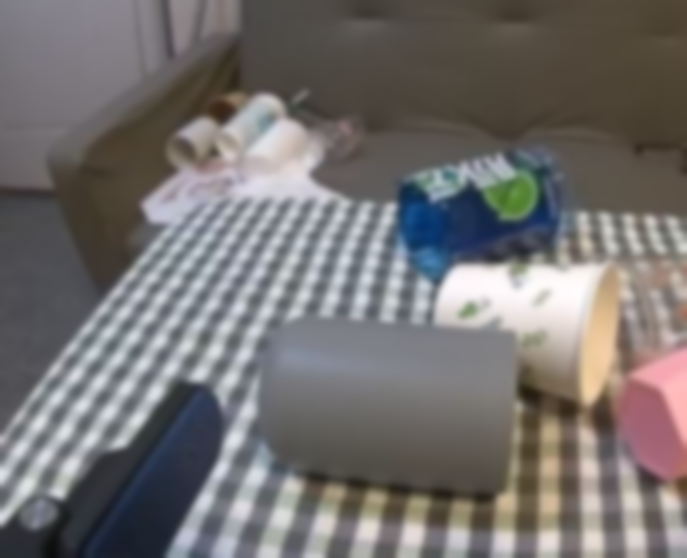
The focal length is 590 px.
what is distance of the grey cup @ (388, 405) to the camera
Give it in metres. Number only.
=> 0.220
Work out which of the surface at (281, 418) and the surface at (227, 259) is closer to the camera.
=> surface at (281, 418)
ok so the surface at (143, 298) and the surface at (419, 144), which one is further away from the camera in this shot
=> surface at (419, 144)
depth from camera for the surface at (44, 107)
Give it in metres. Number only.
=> 1.558
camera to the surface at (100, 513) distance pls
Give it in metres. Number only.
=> 0.075
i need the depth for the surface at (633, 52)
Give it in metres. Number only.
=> 0.953
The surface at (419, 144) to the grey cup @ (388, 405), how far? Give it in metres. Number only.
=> 0.912
